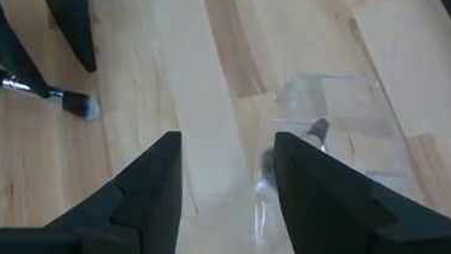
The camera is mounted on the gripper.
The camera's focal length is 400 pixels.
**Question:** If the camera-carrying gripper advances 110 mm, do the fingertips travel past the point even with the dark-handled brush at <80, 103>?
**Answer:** No

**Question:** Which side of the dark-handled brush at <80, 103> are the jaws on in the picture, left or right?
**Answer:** Right

